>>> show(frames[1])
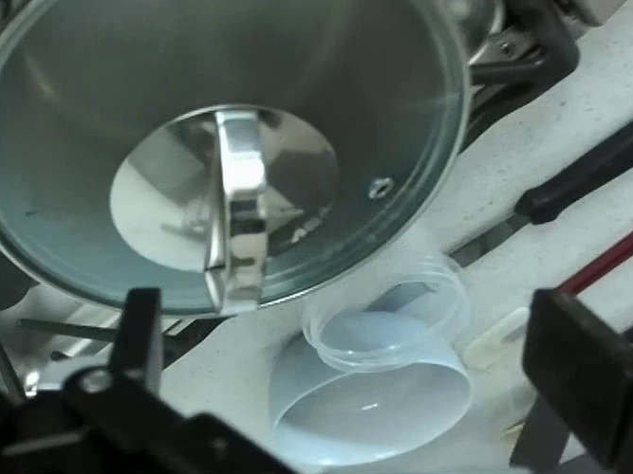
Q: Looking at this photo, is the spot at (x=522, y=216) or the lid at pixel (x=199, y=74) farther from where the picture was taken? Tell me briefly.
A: The spot at (x=522, y=216) is deeper.
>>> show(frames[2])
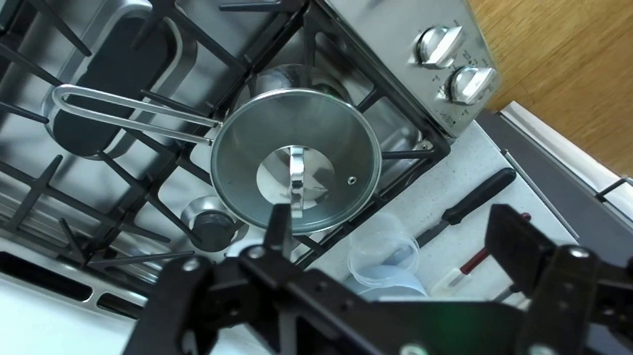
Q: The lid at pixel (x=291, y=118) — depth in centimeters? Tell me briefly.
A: 34.1 cm, roughly.
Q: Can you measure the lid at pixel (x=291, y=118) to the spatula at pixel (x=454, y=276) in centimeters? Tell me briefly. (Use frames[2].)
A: They're about 53.5 cm apart.
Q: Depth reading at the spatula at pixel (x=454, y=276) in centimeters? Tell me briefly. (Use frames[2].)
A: 71.3 cm.
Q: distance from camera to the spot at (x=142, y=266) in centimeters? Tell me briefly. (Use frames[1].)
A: 26.1 cm.
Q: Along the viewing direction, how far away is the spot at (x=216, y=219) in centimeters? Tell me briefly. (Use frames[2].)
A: 59.1 cm.
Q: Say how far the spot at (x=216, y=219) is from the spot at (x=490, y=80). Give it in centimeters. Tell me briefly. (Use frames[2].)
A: About 45.3 cm.
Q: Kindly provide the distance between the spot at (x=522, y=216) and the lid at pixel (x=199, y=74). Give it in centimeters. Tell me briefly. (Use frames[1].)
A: Roughly 39.6 cm in a straight line.
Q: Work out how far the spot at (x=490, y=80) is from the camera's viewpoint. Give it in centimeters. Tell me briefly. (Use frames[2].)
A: The depth is 47.0 cm.
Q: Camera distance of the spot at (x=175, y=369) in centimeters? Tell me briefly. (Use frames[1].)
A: 60.6 cm or so.
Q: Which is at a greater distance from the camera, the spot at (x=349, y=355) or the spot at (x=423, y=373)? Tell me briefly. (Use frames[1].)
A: Farther: the spot at (x=423, y=373)
